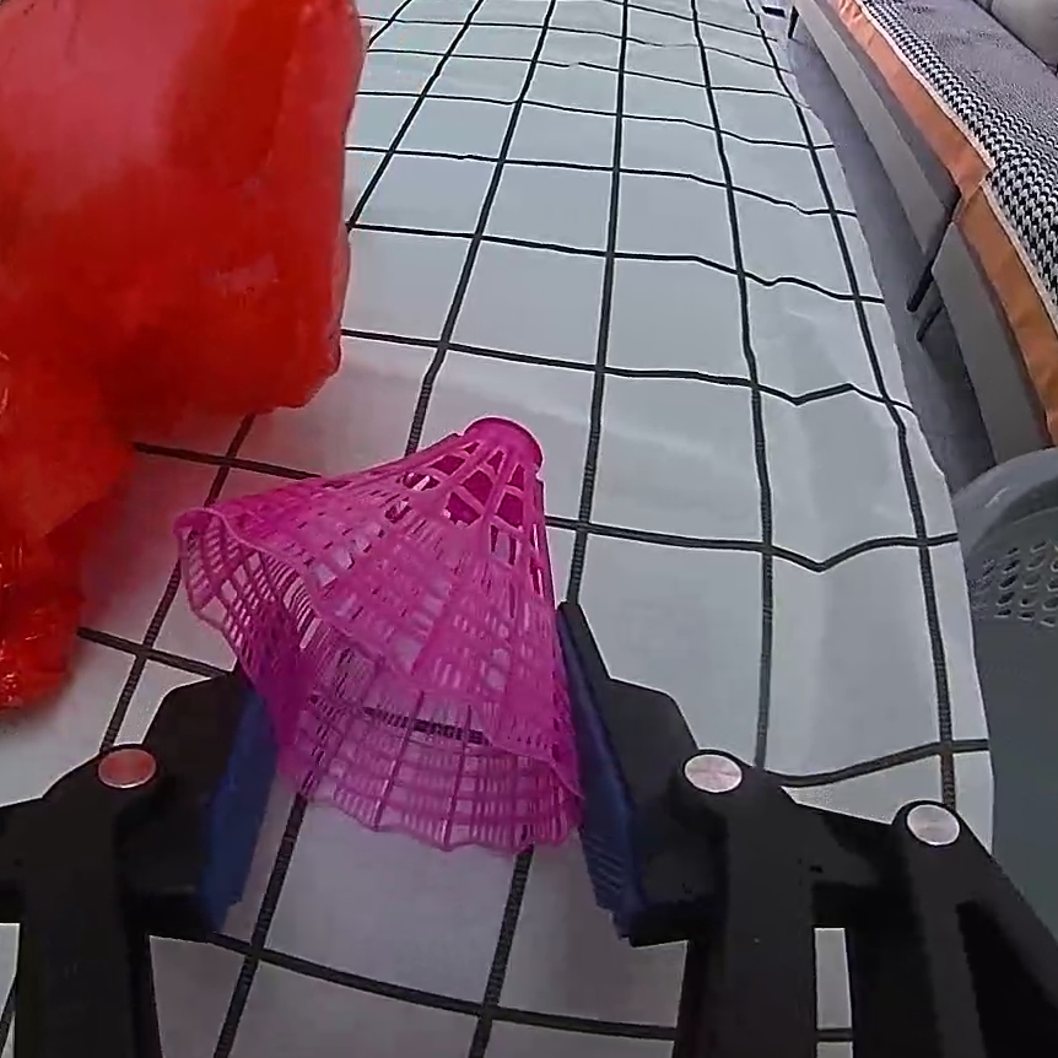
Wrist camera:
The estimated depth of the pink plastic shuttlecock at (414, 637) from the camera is 10 cm.
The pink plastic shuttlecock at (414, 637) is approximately 5 cm in width.
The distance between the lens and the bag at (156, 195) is 9 cm.
